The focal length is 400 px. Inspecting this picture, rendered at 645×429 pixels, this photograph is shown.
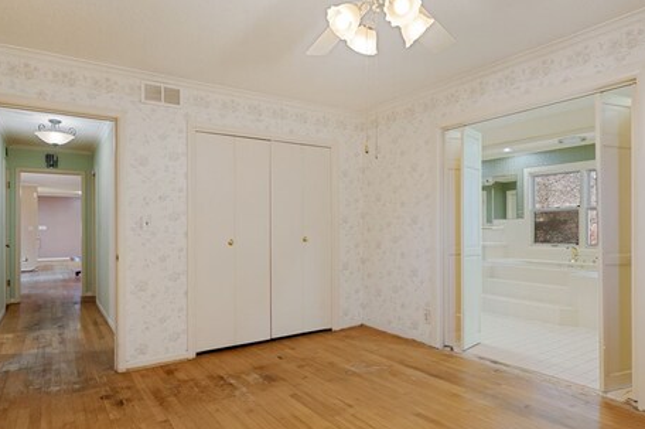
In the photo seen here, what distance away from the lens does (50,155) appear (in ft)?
21.6

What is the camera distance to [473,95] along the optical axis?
358 cm

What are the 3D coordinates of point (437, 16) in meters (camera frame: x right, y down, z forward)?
(0.72, -1.24, 2.57)

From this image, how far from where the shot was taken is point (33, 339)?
4.21 m

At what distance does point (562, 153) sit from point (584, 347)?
4.00 meters

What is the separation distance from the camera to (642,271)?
8.18 ft

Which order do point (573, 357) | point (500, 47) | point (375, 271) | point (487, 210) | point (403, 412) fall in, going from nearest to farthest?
point (403, 412) < point (500, 47) < point (573, 357) < point (375, 271) < point (487, 210)

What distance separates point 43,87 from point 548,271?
6.07 meters

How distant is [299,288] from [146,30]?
271cm

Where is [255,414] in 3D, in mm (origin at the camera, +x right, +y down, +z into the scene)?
(-425, 1261, 2464)

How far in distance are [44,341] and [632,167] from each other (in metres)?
5.37

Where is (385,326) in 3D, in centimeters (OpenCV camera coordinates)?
(69, 124, 437)

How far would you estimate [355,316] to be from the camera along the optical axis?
4.63 m

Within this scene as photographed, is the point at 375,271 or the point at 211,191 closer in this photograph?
the point at 211,191

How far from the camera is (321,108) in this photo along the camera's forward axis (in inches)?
175

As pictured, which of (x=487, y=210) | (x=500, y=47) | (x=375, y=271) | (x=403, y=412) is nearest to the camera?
(x=403, y=412)

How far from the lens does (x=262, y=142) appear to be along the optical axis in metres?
4.08

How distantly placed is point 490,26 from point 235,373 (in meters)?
3.15

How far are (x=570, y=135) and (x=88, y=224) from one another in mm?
7597

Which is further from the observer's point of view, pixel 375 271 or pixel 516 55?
pixel 375 271

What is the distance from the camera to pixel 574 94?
2875 mm

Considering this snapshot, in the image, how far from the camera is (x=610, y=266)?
2.86m

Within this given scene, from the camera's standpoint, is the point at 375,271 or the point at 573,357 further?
the point at 375,271
